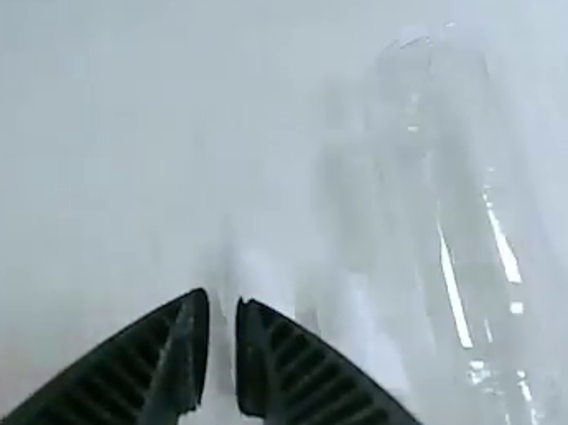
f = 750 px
Input: is the spot at pixel (405, 343) closer than 300 mm to the camera
Yes or no?
Output: yes
Input: I need to know which of the spot at pixel (509, 269) and the spot at pixel (246, 68) is farther from the camera.
Output: The spot at pixel (246, 68) is more distant.
Input: Next: depth of the spot at pixel (507, 76) minus depth of the spot at pixel (33, 353). Report lengths in mm. A rough figure will do.
Output: The gap is 38 mm.
Input: At what distance from the camera does the spot at pixel (438, 175) appear in mm? A rough figure will do.
Output: Somewhere near 243 mm.
Input: How far into the scene is the spot at pixel (494, 300), counting from the camera in mm? A rough figure will do.
Output: Somewhere near 219 mm.
Input: Measure the straight-line distance from the spot at pixel (405, 343) to the spot at pixel (33, 353). Report lengths in mm. A rough figure will do.
Output: Just about 111 mm.
Input: The spot at pixel (507, 76) is how far from the spot at pixel (246, 68) in mm? A rough figure will do.
Output: ~91 mm
